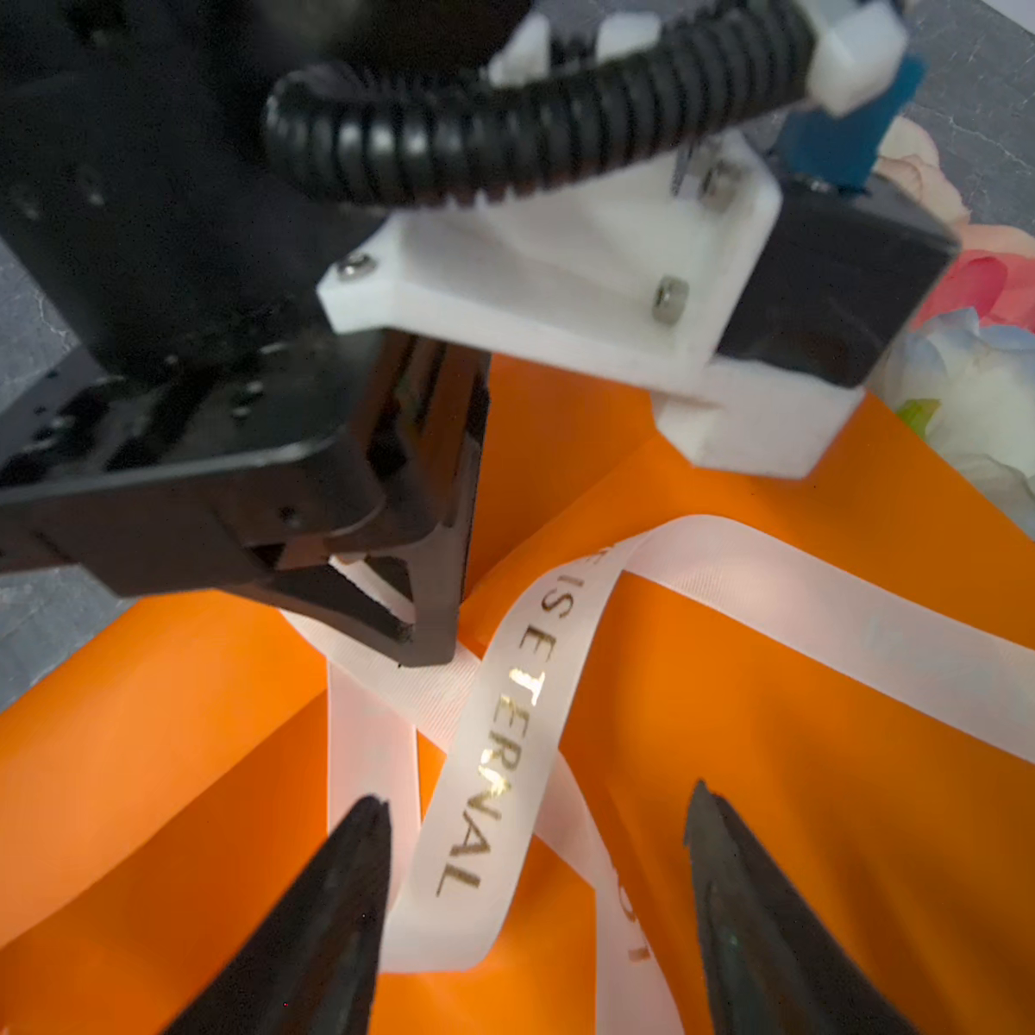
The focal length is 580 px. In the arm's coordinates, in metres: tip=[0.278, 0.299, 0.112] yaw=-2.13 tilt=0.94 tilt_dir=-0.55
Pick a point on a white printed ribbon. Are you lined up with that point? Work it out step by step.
White printed ribbon: pixel (509, 734)
Going straight down, the gripper lands at: (533, 828)
Error right in the picture ≈ -0.006 m
Error up in the picture ≈ 0.019 m
Picture right, in the arm's axes = (cos(yaw), sin(yaw)) = (cos(-2.13), sin(-2.13)) = (-0.531, -0.848)
Picture up, in the arm's axes = (-sin(yaw), cos(yaw)) = (0.848, -0.531)
Move = error right × picture right + error up × picture up = -0.006 × (-0.531, -0.848) + 0.019 × (0.848, -0.531) = (0.019, -0.005) m
Goal = tip + move = (0.278, 0.299) + (0.019, -0.005) = (0.297, 0.294) m
Length of the move = √(0.019² + (-0.005)²) = 0.01965 m
Lined up (within 0.02 m)? 0.01965 < 0.02, so yes
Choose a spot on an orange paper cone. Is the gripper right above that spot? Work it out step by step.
Orange paper cone: pixel (912, 852)
Going straight down, the gripper lands at: (533, 828)
Error right in the picture ≈ 0.091 m
Error up in the picture ≈ -0.006 m
Picture right, in the arm's axes = (cos(yaw), sin(yaw)) = (cos(-2.13), sin(-2.13)) = (-0.531, -0.848)
Picture up, in the arm's axes = (-sin(yaw), cos(yaw)) = (0.848, -0.531)
Move = error right × picture right + error up × picture up = 0.091 × (-0.531, -0.848) + (-0.006) × (0.848, -0.531) = (-0.053, -0.074) m
Goal = tip + move = (0.278, 0.299) + (-0.053, -0.074) = (0.225, 0.225) m
Length of the move = √((-0.053)² + (-0.074)²) = 0.091 m
Lined up (within 0.02 m)? 0.091 ≥ 0.02, so no
